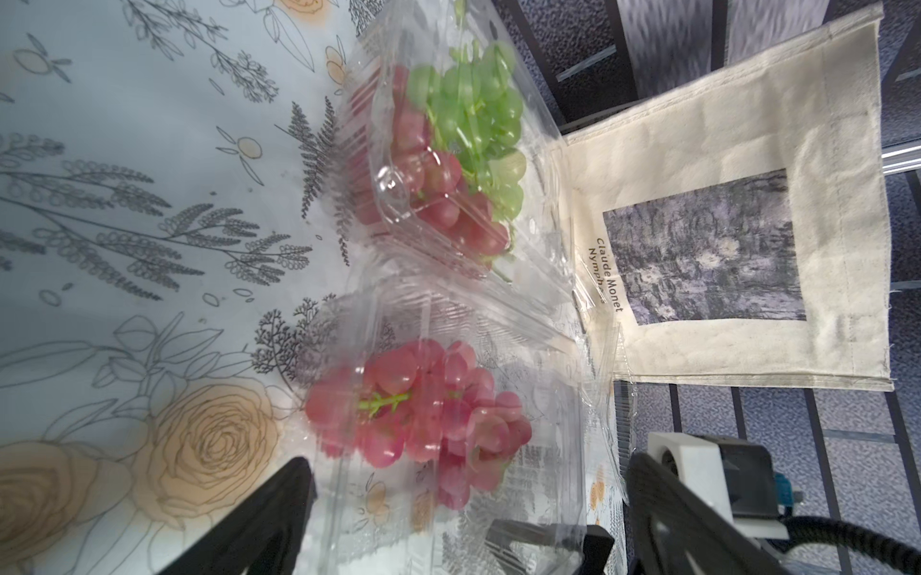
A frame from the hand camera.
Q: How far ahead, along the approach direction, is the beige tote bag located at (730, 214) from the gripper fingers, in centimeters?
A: Looks like 25 centimeters.
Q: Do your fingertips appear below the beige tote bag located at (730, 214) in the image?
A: Yes.
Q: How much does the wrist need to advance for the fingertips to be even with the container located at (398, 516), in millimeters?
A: 37 millimeters ahead.
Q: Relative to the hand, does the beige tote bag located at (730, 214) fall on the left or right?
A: Right!
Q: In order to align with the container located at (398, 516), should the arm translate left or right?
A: I'm going with left.
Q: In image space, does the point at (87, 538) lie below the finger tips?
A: Yes.
